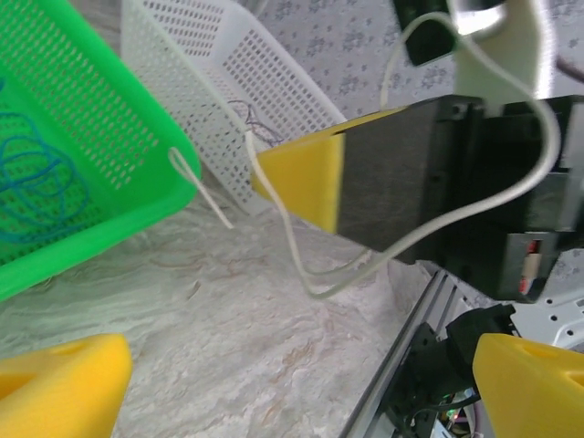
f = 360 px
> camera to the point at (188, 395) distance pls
Close to 28.3cm.
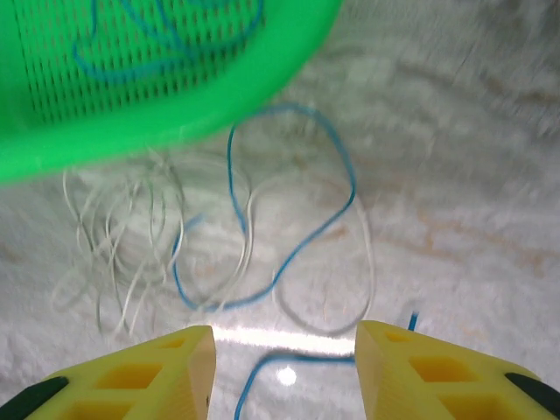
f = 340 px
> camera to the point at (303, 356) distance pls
Close to 20.0cm.
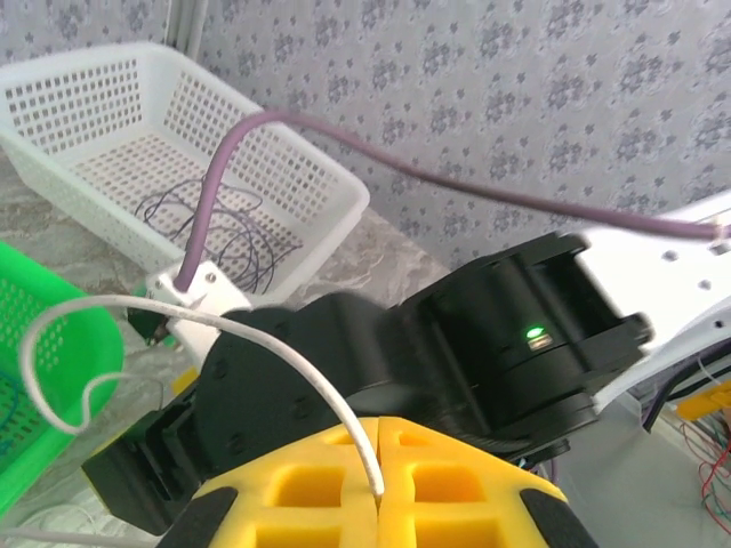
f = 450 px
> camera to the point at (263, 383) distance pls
Close to 14.8cm.
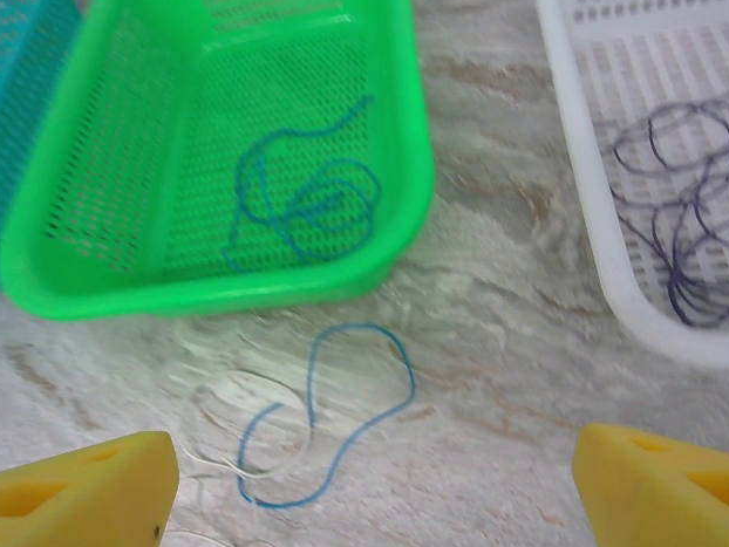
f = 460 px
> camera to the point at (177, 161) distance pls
Close to 41.1cm.
